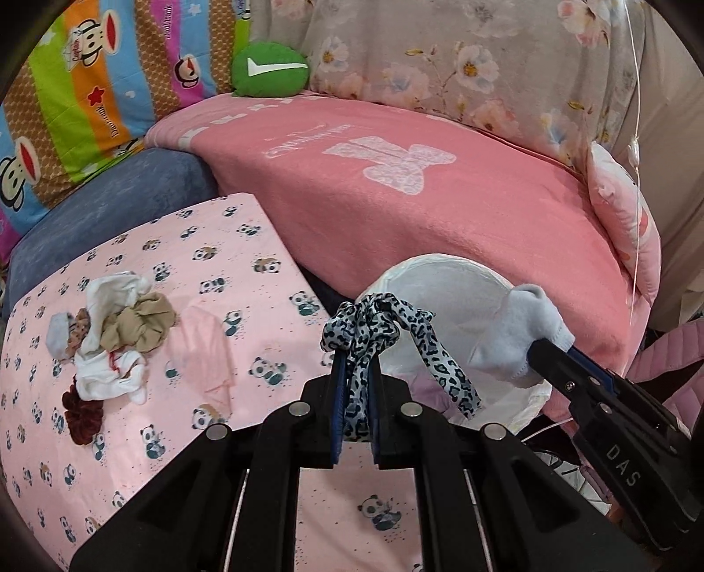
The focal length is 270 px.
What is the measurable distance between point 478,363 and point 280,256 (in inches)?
10.88

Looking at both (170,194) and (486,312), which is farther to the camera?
(170,194)

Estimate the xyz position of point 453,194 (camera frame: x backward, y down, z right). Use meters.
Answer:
(-0.425, -0.162, 0.164)

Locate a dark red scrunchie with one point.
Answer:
[84, 409]

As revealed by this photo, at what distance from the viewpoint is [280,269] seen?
326 mm

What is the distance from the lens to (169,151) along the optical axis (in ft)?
2.02

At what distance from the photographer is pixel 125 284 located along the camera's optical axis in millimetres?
211

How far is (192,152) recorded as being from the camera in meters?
0.59

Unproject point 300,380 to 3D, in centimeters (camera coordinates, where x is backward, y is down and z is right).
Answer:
(-23.8, 8.5, -5.3)

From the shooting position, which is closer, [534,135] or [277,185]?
[277,185]

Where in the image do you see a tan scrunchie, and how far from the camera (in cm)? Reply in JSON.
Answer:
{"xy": [141, 326], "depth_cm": 21.3}

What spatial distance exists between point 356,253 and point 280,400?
0.990 feet

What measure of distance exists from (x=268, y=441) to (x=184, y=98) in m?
1.19

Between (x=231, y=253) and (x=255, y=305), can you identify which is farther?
(x=231, y=253)

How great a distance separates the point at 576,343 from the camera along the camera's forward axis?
12.71 inches

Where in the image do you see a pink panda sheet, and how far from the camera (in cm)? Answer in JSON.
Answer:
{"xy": [247, 247], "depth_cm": 34.8}

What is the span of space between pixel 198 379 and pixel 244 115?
801 millimetres

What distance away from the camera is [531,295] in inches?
4.97

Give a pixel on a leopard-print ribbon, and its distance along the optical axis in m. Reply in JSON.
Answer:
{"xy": [374, 335], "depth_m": 0.119}

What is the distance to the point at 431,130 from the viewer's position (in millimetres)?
675

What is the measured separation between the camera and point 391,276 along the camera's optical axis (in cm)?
31.3
